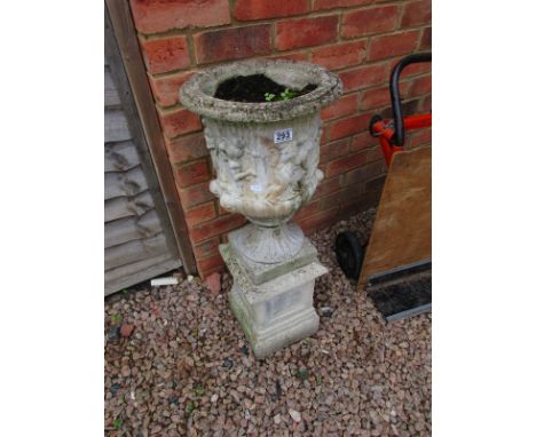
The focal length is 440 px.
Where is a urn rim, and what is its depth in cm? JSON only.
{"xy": [267, 110], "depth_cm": 102.6}
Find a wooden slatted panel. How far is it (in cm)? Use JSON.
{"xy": [129, 201], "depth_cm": 162.4}
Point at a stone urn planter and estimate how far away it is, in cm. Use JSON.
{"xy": [267, 191], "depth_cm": 119.3}
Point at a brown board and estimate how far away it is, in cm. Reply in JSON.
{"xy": [402, 216], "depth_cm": 163.2}
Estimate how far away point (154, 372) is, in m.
1.585
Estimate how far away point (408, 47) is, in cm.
171.9
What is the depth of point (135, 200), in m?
1.629
